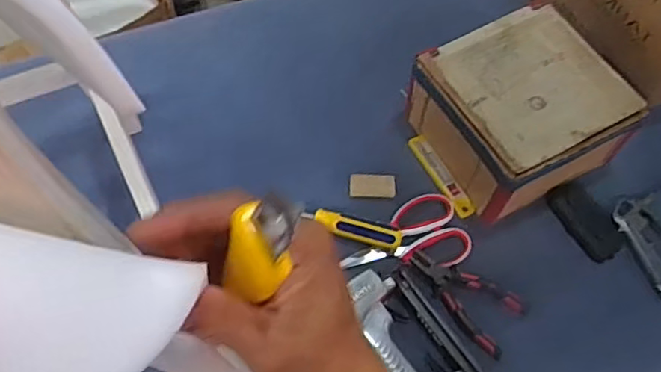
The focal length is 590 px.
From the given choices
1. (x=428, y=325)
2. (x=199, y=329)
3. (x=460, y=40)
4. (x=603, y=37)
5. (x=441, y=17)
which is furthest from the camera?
(x=441, y=17)

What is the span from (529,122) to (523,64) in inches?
3.74

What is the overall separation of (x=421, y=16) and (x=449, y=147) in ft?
1.15

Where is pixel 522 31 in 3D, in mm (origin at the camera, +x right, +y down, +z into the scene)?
(261, -210, 802)

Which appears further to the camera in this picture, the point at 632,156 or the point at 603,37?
the point at 603,37

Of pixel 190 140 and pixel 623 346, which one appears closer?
pixel 623 346

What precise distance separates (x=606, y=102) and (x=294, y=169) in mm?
411

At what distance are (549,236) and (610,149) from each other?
14.2 centimetres

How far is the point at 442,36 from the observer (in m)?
0.99

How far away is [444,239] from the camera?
78.8 cm

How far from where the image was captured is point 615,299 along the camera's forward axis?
29.53 inches

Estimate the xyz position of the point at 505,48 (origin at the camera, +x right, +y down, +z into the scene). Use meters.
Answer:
(0.234, -0.184, 0.792)

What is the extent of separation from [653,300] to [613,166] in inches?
7.31

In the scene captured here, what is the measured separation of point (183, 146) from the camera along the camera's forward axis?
0.83m

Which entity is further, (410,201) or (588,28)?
(588,28)

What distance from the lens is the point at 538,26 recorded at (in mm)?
808

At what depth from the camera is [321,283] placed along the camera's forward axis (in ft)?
0.91

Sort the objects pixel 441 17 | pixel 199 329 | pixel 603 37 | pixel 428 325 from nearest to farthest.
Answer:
pixel 199 329 → pixel 428 325 → pixel 603 37 → pixel 441 17

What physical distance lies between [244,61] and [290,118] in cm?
14.5

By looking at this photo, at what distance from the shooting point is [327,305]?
0.909 ft

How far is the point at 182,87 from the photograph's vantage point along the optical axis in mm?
876

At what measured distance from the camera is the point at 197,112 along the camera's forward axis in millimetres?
852

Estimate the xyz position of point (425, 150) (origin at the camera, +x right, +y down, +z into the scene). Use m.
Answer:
(0.133, -0.050, 0.831)
